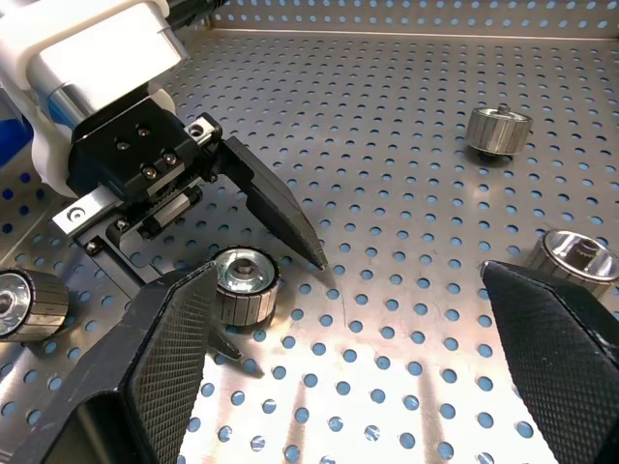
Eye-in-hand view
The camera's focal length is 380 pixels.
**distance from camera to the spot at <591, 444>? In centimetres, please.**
6.3

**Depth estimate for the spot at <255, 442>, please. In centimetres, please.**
16.3

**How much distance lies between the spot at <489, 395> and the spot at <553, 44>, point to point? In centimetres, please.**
32.5

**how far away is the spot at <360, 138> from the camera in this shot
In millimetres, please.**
280

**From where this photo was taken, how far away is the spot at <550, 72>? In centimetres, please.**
31.1

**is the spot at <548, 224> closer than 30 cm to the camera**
yes

